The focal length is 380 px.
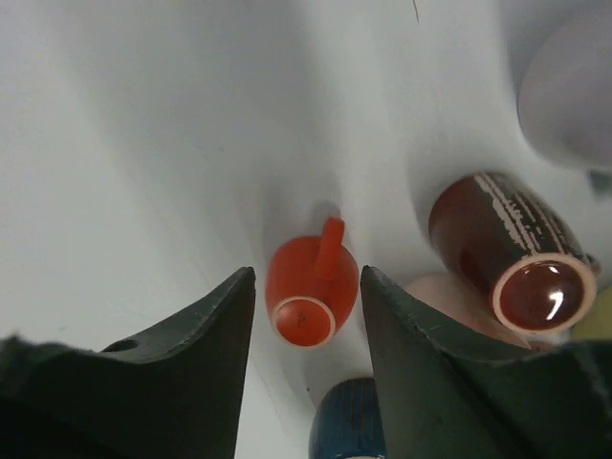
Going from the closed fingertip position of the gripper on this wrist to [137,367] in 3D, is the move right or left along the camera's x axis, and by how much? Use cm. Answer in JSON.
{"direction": "left", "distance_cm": 2.2}

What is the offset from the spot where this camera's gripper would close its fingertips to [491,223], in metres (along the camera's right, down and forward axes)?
(0.088, -0.021, 0.028)

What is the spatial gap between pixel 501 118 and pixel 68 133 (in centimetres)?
27.3

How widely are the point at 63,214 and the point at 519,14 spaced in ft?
1.039

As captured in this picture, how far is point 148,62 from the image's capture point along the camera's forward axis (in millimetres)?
224

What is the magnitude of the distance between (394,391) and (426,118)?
0.170 metres

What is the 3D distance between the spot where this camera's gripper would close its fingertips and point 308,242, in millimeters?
94

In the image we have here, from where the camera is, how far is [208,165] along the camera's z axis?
0.244m

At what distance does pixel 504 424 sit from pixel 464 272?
0.508 ft

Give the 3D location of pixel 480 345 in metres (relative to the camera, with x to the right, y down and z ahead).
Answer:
(0.032, 0.021, 0.069)

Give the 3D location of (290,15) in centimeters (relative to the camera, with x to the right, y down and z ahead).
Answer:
(-1.1, -12.0, 20.6)

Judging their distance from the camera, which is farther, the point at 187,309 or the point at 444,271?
the point at 444,271

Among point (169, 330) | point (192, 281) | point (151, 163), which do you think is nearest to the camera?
point (169, 330)

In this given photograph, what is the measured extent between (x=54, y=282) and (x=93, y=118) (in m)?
0.142

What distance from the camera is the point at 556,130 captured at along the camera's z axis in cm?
19.5

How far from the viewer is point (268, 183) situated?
244 mm

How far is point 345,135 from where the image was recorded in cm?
22.6

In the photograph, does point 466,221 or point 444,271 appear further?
point 444,271

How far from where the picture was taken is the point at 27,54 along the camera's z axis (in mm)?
231

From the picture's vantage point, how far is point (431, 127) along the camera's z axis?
0.718 ft

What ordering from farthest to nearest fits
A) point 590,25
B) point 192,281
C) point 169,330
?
point 192,281 > point 590,25 > point 169,330

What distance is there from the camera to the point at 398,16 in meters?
0.199

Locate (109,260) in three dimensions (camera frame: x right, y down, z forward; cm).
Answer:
(-15.2, 2.2, 28.1)

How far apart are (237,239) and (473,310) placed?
0.158 m

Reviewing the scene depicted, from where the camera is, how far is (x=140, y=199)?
0.849 feet

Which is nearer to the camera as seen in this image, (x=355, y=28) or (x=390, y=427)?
(x=390, y=427)

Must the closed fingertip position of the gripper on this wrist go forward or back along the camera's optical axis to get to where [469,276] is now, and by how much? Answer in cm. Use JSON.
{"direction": "forward", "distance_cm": 3.4}
